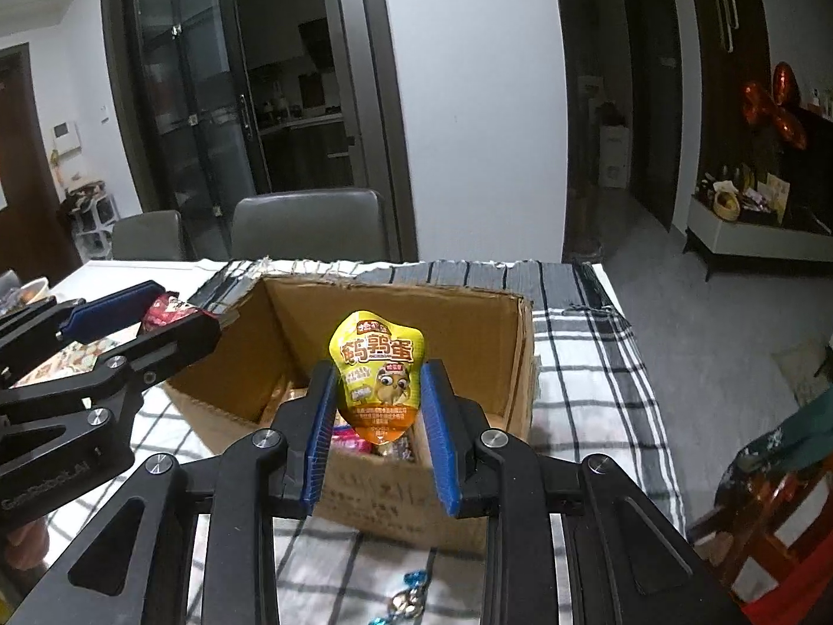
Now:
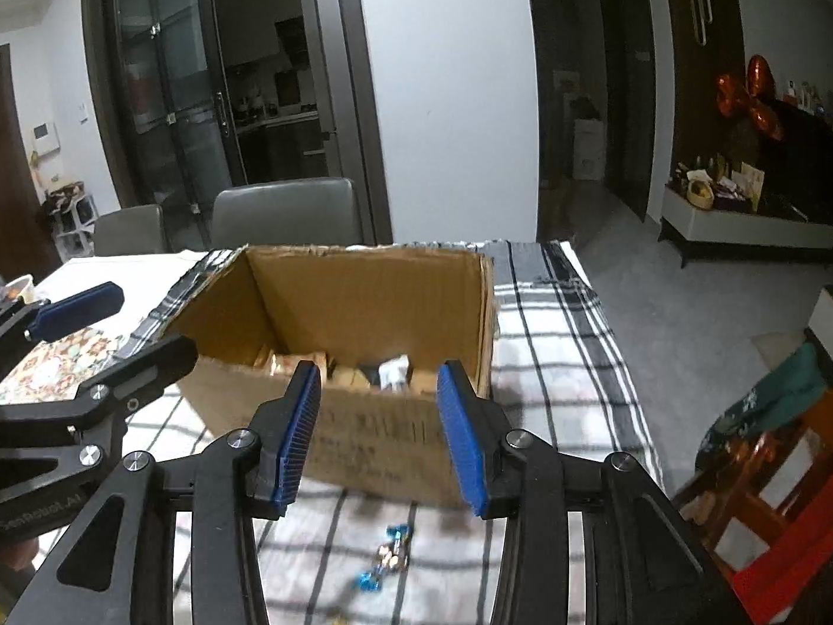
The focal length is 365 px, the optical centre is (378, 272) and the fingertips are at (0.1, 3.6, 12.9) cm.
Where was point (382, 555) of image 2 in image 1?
[397, 603]
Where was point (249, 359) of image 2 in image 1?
[267, 390]
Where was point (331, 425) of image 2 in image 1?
[351, 485]
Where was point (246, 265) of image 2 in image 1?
[265, 295]
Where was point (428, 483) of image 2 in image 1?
[450, 537]
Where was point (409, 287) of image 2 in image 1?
[439, 325]
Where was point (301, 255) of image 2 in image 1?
[323, 286]
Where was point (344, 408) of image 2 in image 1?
[367, 474]
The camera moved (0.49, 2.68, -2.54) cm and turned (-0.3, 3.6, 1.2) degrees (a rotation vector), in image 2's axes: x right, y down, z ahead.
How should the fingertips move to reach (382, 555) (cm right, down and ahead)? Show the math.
Match in image 1: (397, 603)
Lens distortion: too large to triangulate
Depth ≈ 20.2 cm
Right of the camera ≈ 0.2 cm
Down from the camera ≈ 20.2 cm
From the fingertips = (right, down, depth) − fingertips = (0.2, 20.2, 20.2) − (0.1, 3.6, 12.9) = (0.1, 16.6, 7.3) cm
Is that point where the fingertips would close? no
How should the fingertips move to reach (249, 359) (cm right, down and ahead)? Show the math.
Match in image 1: (267, 390)
Lens distortion: too large to triangulate
Depth ≈ 34.5 cm
Right of the camera ≈ -13.1 cm
Down from the camera ≈ 8.8 cm
From the fingertips = (right, down, depth) − fingertips = (-13.1, 8.8, 34.5) − (0.1, 3.6, 12.9) = (-13.2, 5.2, 21.6) cm
Is that point where the fingertips would close? no
